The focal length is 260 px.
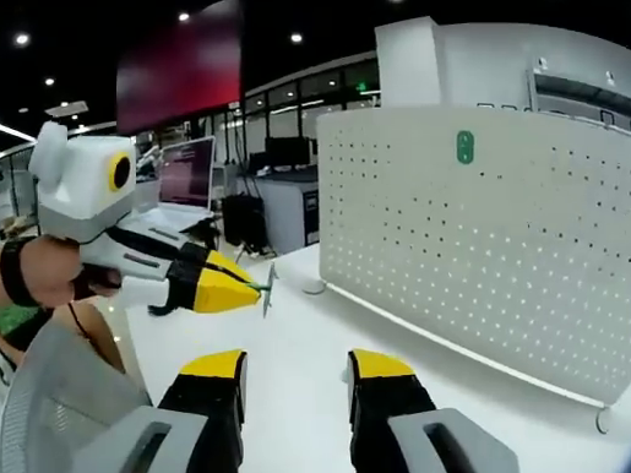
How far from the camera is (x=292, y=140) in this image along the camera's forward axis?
9.815 feet

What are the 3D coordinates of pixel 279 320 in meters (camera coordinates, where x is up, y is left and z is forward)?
(-0.160, 0.066, 0.471)

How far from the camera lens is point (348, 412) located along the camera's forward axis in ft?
0.91

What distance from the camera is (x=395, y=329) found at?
1.438ft

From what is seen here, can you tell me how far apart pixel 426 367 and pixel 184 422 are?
0.39 meters

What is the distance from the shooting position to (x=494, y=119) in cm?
24.9

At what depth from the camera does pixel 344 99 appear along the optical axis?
370.2 cm

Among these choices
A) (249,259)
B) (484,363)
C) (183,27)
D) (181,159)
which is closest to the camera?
(484,363)

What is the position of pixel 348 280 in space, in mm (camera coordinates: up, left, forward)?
(-91, -69, 533)

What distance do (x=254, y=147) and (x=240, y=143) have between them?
0.38 m

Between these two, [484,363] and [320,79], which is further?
[320,79]

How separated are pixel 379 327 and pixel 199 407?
0.43 metres

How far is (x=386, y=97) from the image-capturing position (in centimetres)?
247.0

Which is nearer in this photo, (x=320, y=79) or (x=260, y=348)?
(x=260, y=348)

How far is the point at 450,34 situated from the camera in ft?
6.18

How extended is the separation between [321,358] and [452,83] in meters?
2.90

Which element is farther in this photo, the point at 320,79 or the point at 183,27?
the point at 320,79

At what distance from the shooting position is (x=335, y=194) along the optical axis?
1.653ft

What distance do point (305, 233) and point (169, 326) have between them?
2.10 metres

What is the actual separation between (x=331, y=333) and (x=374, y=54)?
3.85m

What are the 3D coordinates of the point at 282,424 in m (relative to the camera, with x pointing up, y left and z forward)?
(-0.235, 0.036, 0.259)

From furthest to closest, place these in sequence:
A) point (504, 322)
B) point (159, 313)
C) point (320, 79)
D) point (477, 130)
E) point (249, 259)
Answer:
point (320, 79)
point (249, 259)
point (159, 313)
point (504, 322)
point (477, 130)

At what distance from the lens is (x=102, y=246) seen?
12.5 centimetres
